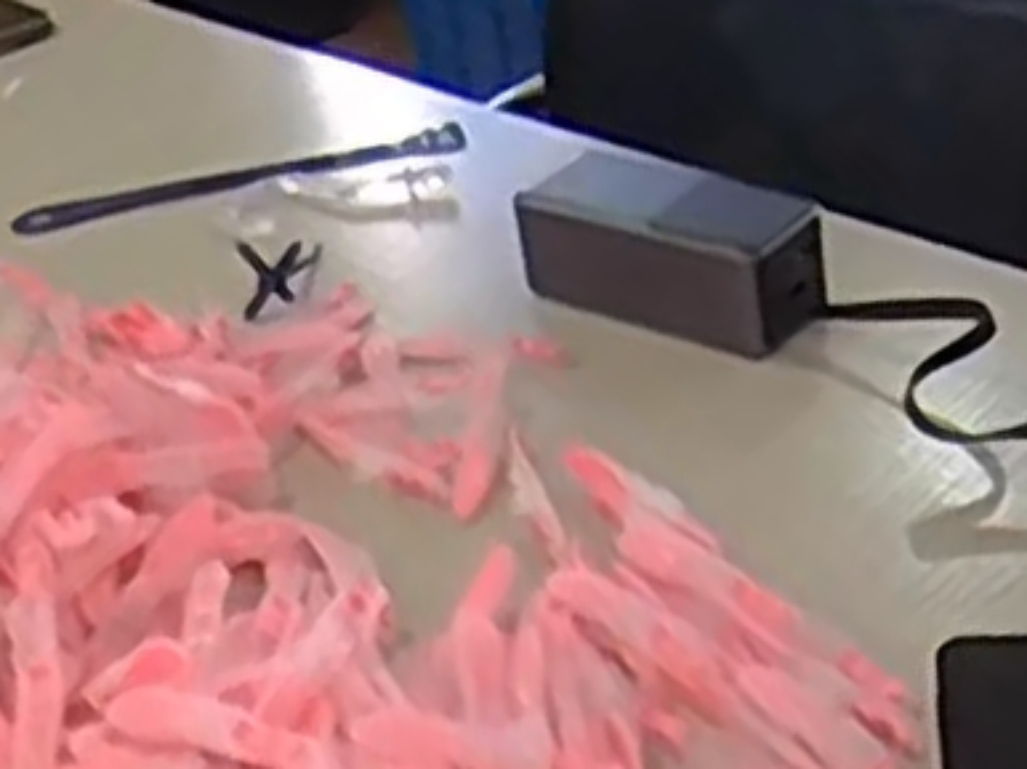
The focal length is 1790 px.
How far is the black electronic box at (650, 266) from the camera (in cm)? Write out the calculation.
Opposite edges: (513, 203), (825, 292)
Physical size: about 13.3 cm
Size in pixels = sqrt((825 - 513)^2 + (292 - 203)^2) = 324 px
Distance = focal length * physical size / size in pixels = 1790 * 13.3 / 324 = 73.5 cm
